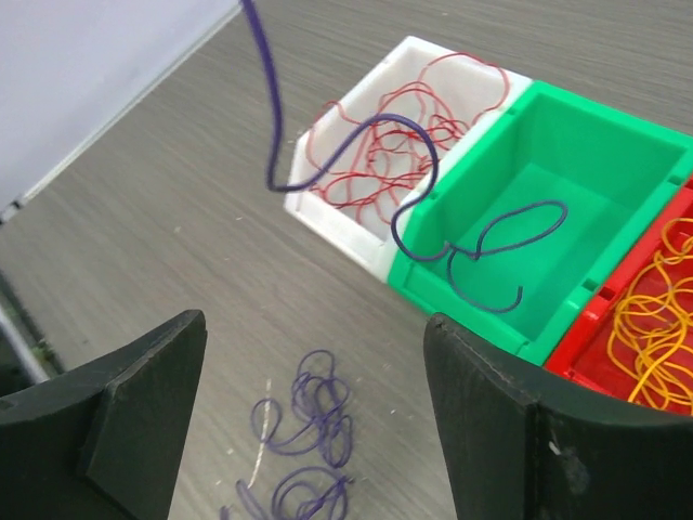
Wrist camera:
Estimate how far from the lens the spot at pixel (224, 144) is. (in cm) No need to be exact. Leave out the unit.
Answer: 52
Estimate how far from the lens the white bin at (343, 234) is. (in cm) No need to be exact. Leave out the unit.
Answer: 38
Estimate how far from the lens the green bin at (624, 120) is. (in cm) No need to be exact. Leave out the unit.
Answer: 32
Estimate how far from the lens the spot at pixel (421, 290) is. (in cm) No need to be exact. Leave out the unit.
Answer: 34
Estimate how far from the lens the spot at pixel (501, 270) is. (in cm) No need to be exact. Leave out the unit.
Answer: 37
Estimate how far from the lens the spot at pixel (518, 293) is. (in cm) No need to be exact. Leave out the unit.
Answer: 36
